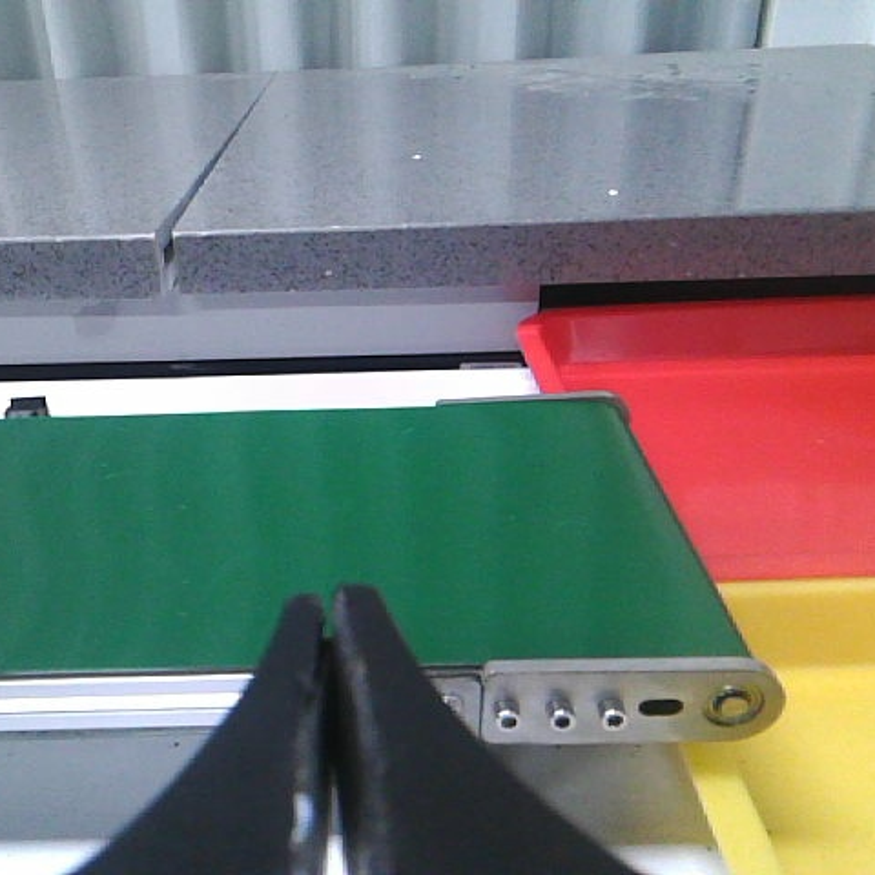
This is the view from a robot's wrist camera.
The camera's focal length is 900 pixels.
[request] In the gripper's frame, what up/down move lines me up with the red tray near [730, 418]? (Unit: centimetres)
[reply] 10.3 centimeters down.
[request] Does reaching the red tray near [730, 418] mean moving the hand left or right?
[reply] Right.
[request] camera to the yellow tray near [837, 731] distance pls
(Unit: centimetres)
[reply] 30.8 centimeters.
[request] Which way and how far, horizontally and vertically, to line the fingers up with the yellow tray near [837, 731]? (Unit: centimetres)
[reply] 17.1 centimeters right; 13.7 centimeters down.
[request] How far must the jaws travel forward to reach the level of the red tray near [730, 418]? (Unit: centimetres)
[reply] 36.6 centimeters.
